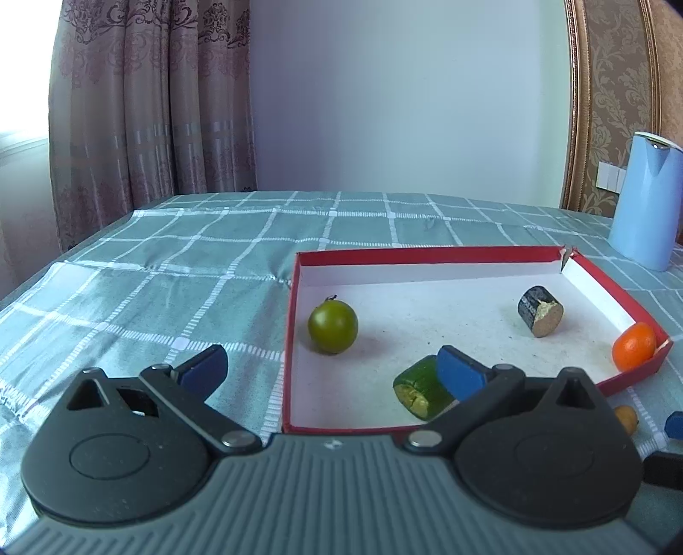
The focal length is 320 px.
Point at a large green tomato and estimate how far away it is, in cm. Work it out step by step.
Location: (333, 322)
Endpoints: (316, 307), (350, 346)
Apparent size = sqrt((350 - 316)**2 + (346 - 307)**2) = 52 px
Real size ~ 3.4 cm
Distance = focal length * real size / apparent size = 320 * 3.4 / 52 = 20.9 cm
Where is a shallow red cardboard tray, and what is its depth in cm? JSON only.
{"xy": [404, 291], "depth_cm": 28.9}
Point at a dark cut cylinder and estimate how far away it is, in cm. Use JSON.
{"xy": [539, 309], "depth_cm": 21.5}
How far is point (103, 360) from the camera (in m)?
0.194
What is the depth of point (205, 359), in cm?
11.3
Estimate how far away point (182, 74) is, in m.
0.788
